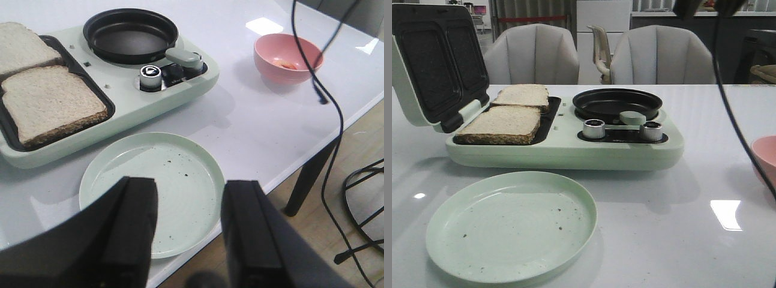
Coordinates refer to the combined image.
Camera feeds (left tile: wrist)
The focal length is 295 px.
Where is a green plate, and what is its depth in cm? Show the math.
Position in the image: (181, 174)
Edges: (102, 150), (214, 228)
Apparent span = √((214 − 102)² + (228 − 150)²) = 136 px
Real span ≈ 18.3 cm
Distance = focal length × real span ÷ apparent span = 295 × 18.3 ÷ 136 = 39.7 cm
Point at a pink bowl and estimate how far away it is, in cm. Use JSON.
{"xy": [273, 50], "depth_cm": 60.5}
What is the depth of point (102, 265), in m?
0.07
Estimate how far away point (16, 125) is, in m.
0.36
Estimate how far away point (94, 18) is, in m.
0.54
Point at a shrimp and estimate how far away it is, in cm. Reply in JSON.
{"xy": [288, 63], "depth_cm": 60.8}
